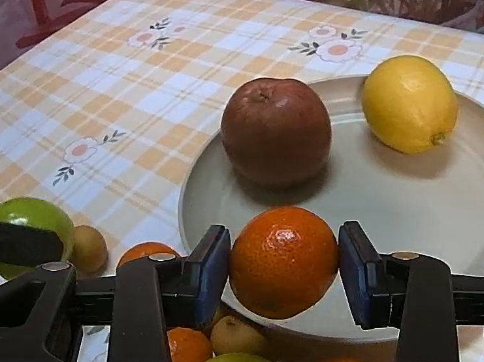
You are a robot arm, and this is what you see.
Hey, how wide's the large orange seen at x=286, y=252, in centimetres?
3.0 centimetres
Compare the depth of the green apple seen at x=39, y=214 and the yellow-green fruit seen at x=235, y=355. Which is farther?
the green apple
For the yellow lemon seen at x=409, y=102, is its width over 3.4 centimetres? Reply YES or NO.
YES
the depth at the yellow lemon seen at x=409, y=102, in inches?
10.7 inches
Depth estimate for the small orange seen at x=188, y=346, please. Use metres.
0.189 metres
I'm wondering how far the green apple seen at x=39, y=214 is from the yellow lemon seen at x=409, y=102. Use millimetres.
209 millimetres
